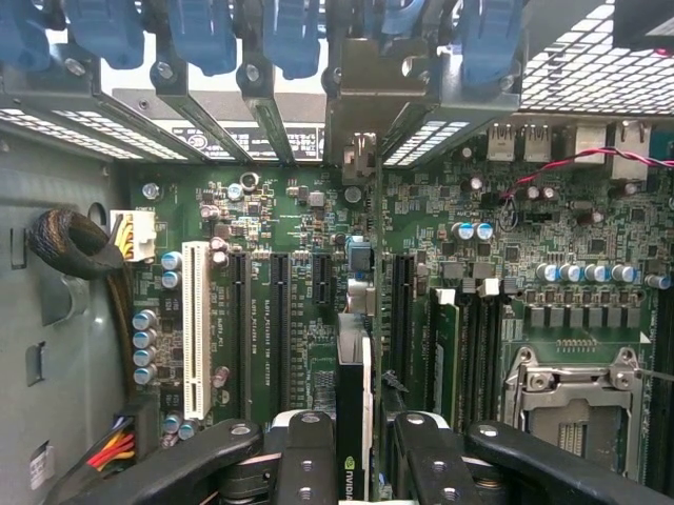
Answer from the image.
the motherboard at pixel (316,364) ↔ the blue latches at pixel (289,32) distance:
16.5cm
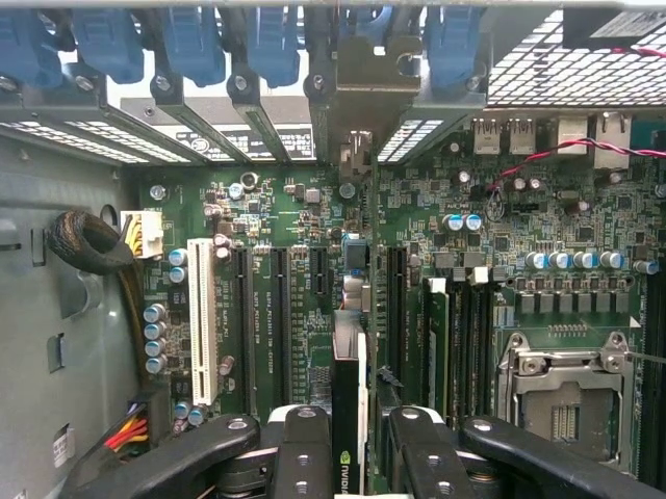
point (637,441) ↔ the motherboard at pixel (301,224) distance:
22.6cm
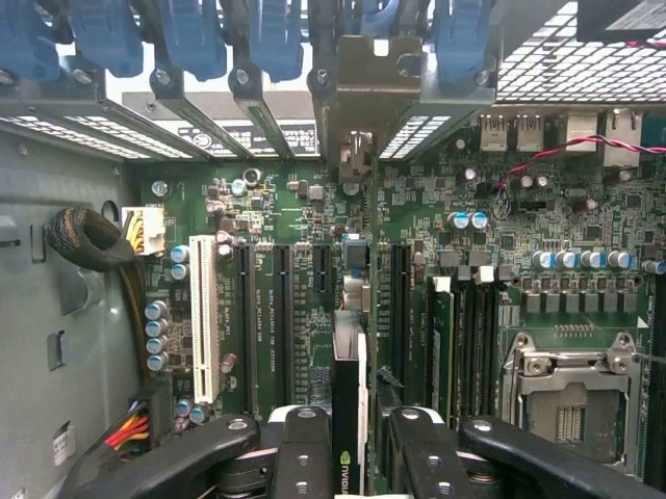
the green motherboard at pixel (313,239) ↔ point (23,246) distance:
12.4cm
